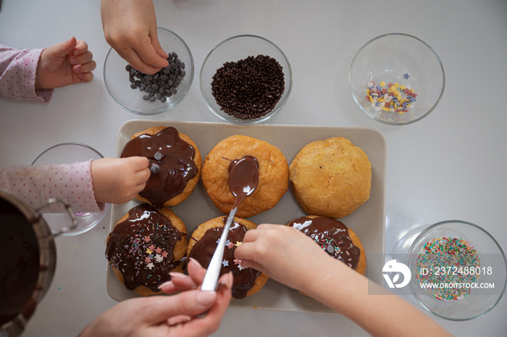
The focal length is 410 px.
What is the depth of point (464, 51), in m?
0.473
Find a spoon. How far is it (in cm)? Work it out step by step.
Location: (240, 192)
Opposite edges: (206, 289), (250, 156)
Size in the image = sqrt((250 - 206)^2 + (289 - 156)^2) = 140 px
Real size ≈ 14.4 cm
Distance = focal length * real size / size in the image = 410 * 14.4 / 140 = 42.2 cm
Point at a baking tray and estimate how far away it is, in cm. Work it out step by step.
Location: (284, 209)
Opposite edges: (114, 204), (384, 204)
Size in the image = 384 - 114 = 270 px
Real size ≈ 29.6 cm
Distance = focal length * real size / size in the image = 410 * 29.6 / 270 = 44.9 cm
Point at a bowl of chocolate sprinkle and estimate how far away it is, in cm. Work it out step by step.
Location: (245, 80)
Opposite edges: (202, 93), (290, 66)
Size in the image = sqrt((290 - 202)^2 + (93 - 66)^2) = 92 px
Real size ≈ 9.9 cm
Distance = focal length * real size / size in the image = 410 * 9.9 / 92 = 44.1 cm
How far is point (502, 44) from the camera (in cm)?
46.9
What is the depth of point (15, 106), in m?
0.484
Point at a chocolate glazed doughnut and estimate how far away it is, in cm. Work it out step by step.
Location: (147, 248)
Opposite edges: (130, 289), (164, 207)
Size in the image = sqrt((164 - 130)^2 + (289 - 207)^2) = 89 px
Real size ≈ 9.1 cm
Distance = focal length * real size / size in the image = 410 * 9.1 / 89 = 41.9 cm
